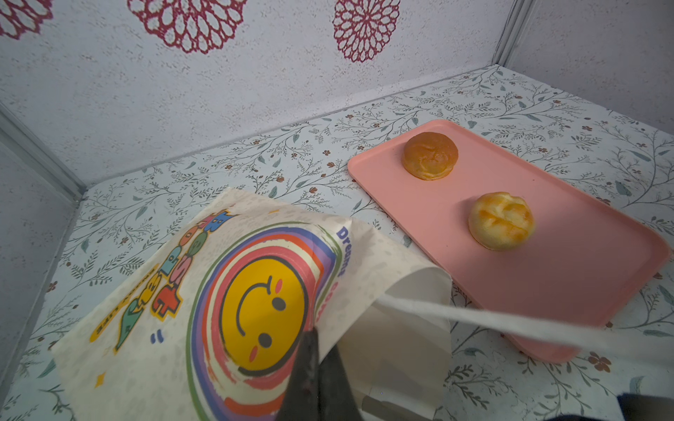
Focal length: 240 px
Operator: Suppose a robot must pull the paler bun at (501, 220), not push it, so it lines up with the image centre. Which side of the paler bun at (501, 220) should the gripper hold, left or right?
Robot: left
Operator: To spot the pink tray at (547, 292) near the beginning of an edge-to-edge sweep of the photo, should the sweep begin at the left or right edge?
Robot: right
